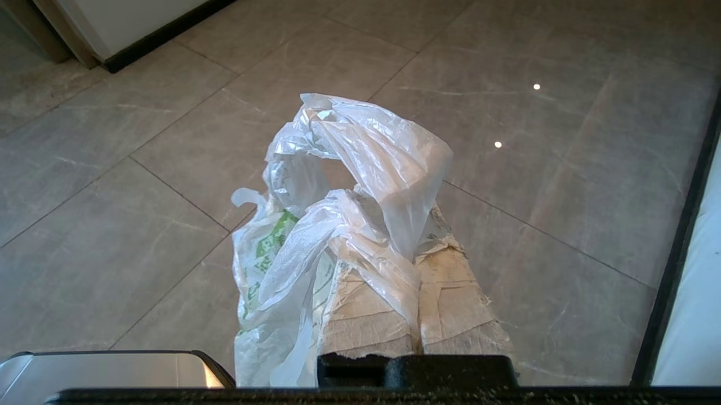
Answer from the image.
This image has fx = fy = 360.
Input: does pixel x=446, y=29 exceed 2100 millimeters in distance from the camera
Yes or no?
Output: No.
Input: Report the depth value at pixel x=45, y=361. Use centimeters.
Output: 44.4 centimeters.
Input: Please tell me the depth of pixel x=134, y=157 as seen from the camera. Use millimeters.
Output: 972 millimeters.
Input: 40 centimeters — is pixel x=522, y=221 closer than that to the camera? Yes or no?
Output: No.
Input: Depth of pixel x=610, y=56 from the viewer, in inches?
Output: 45.4 inches.
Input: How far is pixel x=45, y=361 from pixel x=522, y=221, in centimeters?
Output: 85.6 centimeters.
